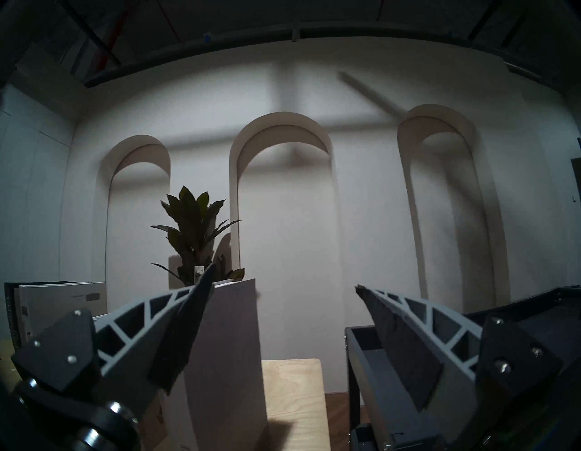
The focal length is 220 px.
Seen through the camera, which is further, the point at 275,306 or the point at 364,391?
the point at 275,306

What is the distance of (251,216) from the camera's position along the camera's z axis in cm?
179.5

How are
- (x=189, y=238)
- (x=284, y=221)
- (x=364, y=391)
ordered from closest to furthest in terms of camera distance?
(x=364, y=391), (x=189, y=238), (x=284, y=221)

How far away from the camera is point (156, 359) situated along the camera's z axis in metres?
0.07

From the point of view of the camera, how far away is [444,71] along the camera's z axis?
1.66 m

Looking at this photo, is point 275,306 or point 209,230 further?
point 275,306

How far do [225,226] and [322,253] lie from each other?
75.1cm

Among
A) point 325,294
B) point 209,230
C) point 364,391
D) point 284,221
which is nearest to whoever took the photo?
point 364,391

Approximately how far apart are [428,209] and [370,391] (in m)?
1.80

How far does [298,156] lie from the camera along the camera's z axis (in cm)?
183.4

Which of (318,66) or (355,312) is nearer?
(355,312)

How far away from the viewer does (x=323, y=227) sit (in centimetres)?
172.5

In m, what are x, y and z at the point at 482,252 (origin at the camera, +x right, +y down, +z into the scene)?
(1.599, 0.209, 1.591)

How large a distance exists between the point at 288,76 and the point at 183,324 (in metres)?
2.11

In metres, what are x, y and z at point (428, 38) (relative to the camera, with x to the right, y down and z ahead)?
(1.408, -1.880, 1.760)

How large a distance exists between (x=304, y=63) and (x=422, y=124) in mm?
1160

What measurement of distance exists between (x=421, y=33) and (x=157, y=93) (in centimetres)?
260.4

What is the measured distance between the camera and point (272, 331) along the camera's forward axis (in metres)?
1.65

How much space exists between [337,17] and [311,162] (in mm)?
3175

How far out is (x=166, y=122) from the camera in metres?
1.77

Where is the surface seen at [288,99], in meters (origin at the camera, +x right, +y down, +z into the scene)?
(0.010, -1.022, 1.713)

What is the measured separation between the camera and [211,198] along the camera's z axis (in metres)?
1.63

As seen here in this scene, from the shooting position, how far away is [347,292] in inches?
58.38
